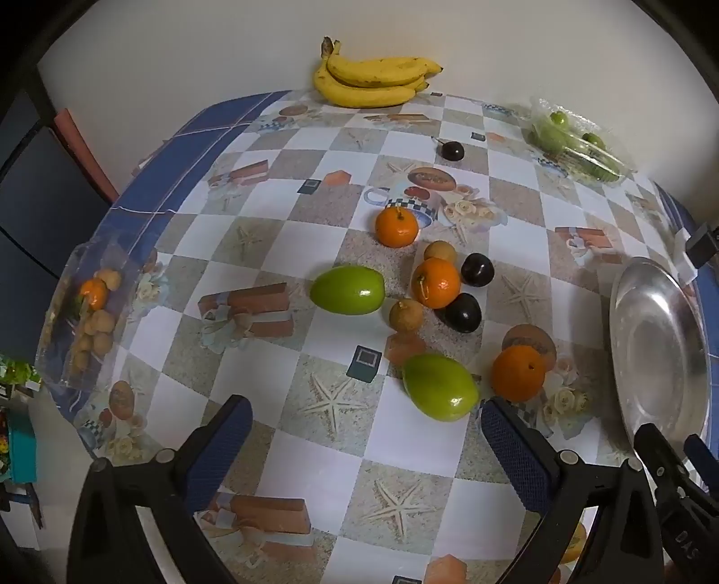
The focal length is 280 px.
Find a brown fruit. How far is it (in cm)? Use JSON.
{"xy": [405, 315], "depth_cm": 19.1}
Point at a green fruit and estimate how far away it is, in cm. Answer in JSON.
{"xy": [345, 289], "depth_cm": 19.1}
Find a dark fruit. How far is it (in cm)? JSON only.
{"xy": [477, 270], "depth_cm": 20.2}
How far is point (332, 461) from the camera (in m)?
0.173
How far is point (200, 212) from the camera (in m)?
0.282
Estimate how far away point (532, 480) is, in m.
0.063
